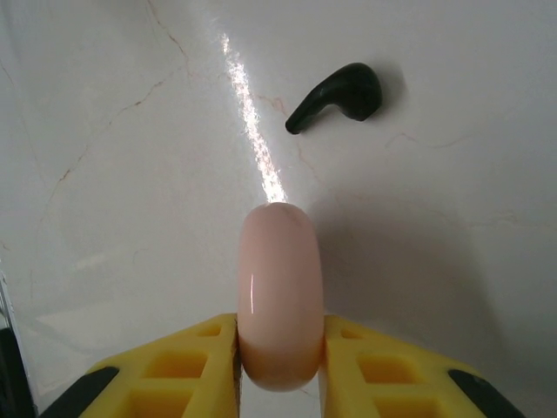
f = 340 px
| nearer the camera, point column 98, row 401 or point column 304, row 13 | point column 98, row 401 |
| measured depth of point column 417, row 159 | 10.0 cm |
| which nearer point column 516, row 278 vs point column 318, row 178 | point column 516, row 278 |
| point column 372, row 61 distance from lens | 10.3 cm |
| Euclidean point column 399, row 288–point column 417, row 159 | 4.0 cm |
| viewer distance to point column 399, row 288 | 10.7 cm |
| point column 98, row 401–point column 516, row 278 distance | 10.1 cm |
